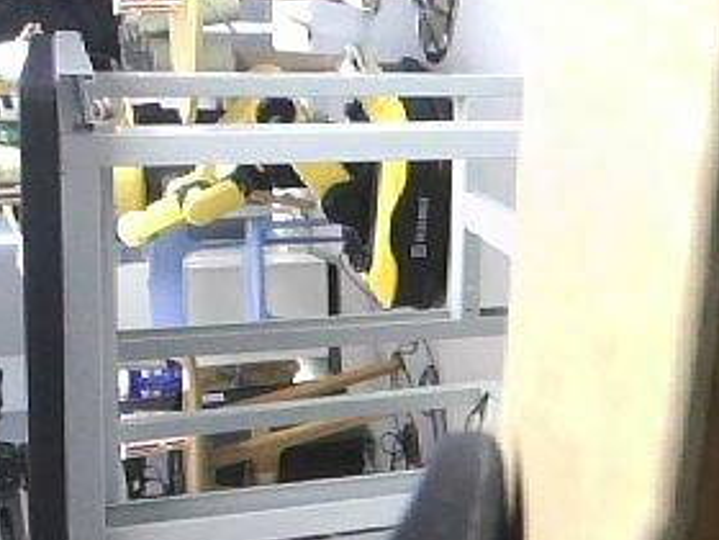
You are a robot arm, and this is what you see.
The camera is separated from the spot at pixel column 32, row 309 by 1.8 meters.
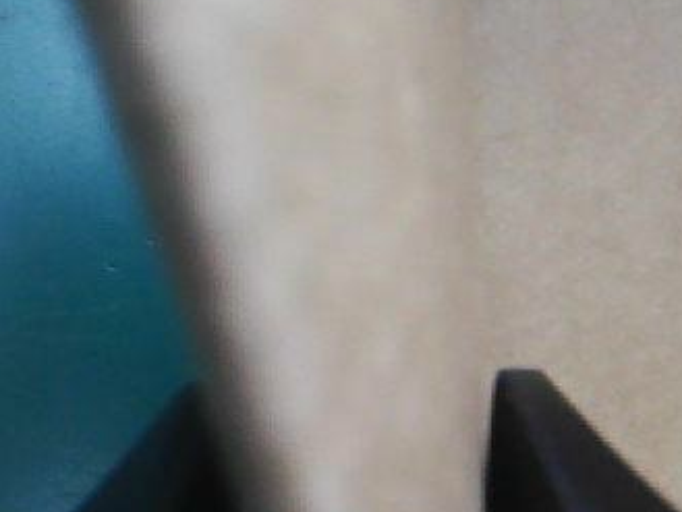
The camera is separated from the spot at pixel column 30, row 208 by 0.3 meters.
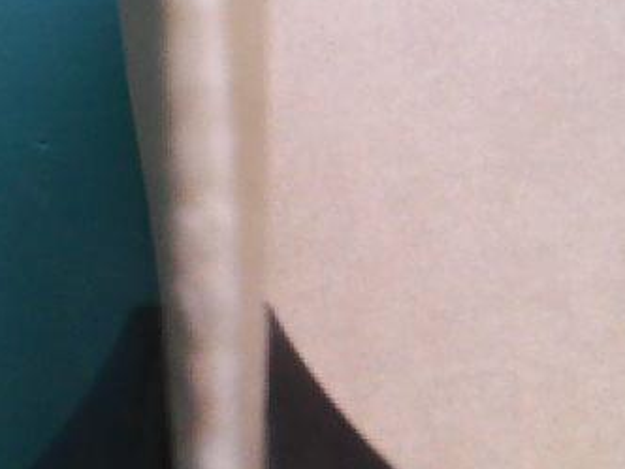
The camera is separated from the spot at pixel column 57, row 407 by 0.2 meters.
